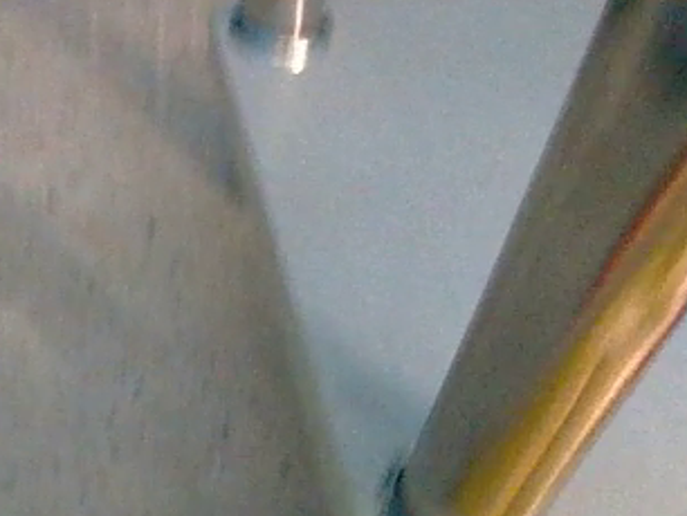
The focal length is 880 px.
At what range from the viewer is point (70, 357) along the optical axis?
248mm

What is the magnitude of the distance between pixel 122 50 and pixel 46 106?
0.047 meters

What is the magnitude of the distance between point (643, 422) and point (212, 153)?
186 mm

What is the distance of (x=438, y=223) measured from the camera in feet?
0.712

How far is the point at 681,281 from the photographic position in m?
0.107

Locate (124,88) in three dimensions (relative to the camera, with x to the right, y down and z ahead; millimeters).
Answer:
(-86, -66, 337)

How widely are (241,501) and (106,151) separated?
0.476 feet

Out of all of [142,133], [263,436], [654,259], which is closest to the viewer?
[654,259]

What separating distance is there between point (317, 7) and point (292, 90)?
0.029 metres

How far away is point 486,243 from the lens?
0.704 feet

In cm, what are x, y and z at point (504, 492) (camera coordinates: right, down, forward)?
(2.5, 3.7, 14.1)

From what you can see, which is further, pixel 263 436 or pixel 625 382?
pixel 263 436

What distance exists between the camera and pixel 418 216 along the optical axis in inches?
8.55

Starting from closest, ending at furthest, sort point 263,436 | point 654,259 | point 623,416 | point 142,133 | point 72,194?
1. point 654,259
2. point 623,416
3. point 263,436
4. point 72,194
5. point 142,133

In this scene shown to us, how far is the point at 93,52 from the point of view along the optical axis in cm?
34.9

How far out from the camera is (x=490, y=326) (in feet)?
0.410

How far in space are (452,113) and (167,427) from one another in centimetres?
11.7

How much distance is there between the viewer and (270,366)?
0.258m

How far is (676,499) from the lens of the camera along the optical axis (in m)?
0.177

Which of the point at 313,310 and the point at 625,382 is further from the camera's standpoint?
the point at 313,310

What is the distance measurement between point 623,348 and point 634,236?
0.019 metres

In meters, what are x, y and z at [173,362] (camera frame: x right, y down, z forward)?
(-0.050, 0.031, 0.254)

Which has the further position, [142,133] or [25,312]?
[142,133]
